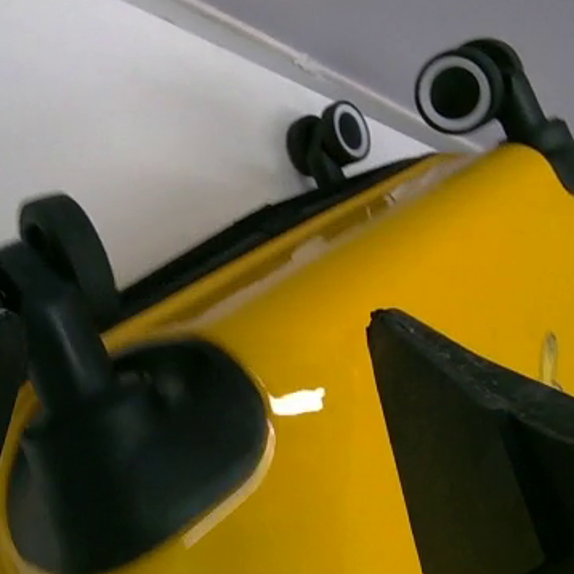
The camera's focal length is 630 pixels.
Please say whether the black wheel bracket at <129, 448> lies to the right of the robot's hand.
no
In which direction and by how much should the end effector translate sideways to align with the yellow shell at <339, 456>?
right by 4.7cm
